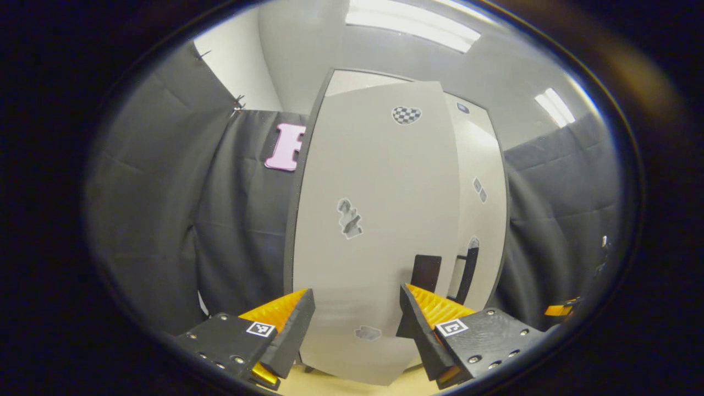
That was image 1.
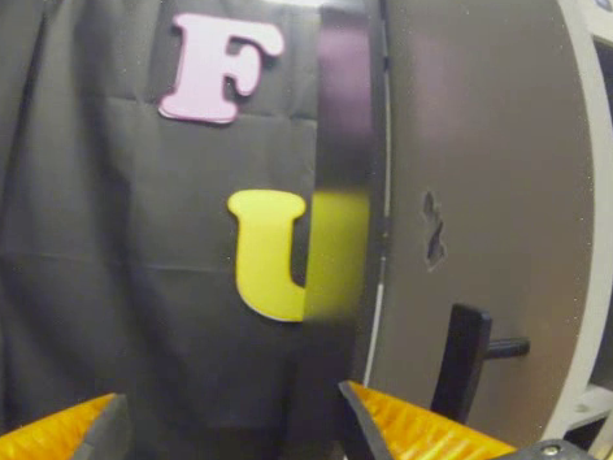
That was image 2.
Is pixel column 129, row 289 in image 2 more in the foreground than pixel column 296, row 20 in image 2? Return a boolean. True
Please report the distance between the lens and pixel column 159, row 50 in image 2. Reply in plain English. Maybe 84.2 cm.
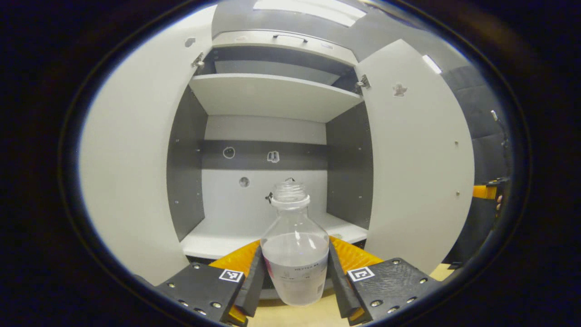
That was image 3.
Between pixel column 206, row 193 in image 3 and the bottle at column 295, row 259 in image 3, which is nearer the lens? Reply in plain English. Looks like the bottle at column 295, row 259 in image 3.
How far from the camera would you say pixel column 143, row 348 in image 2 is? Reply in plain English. About 81.4 cm from the camera.
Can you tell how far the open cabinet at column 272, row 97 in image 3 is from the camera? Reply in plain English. Estimated at 40.9 cm.
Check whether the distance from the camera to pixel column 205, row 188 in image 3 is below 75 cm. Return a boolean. True
